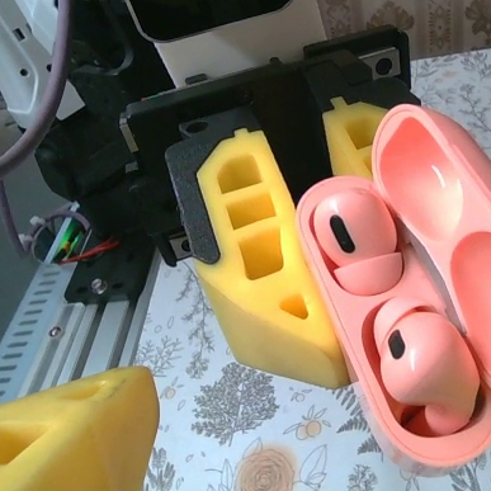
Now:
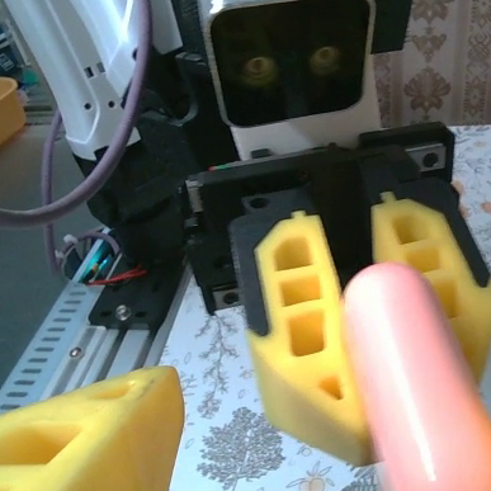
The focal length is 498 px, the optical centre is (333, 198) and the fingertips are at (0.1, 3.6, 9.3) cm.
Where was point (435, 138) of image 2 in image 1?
[387, 42]
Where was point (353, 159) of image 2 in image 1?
[297, 68]
